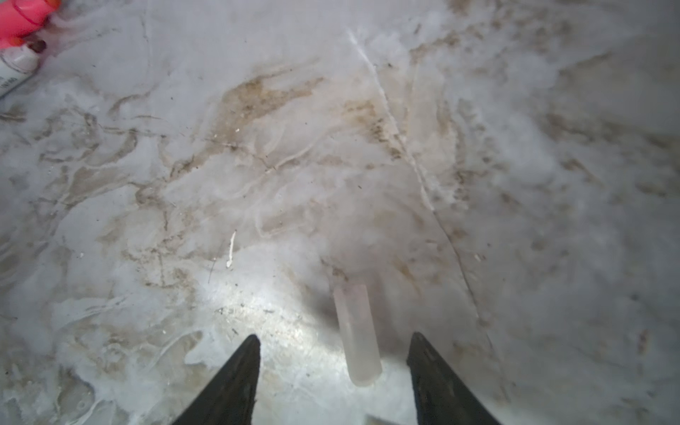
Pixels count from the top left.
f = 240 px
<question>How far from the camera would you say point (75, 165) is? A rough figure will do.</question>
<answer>6 in</answer>
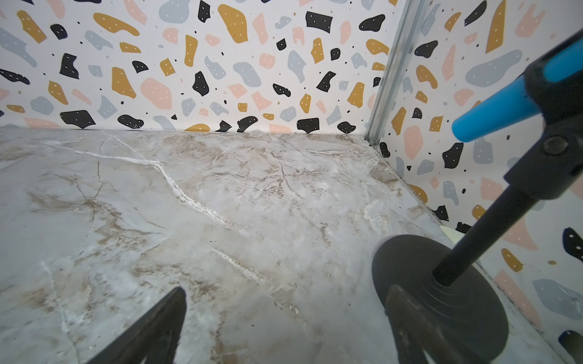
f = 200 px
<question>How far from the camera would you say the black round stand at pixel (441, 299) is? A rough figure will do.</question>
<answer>7 in</answer>
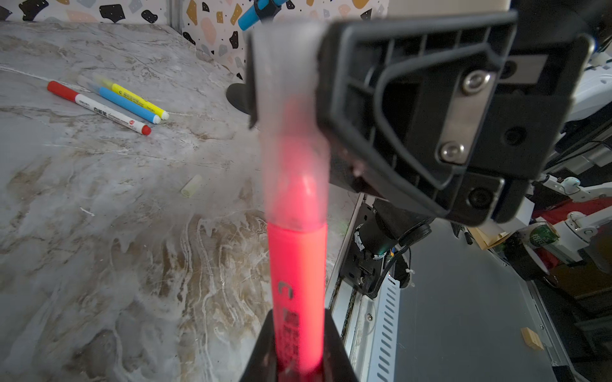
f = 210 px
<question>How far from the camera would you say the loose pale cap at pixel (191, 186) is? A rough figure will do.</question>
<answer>13 in</answer>
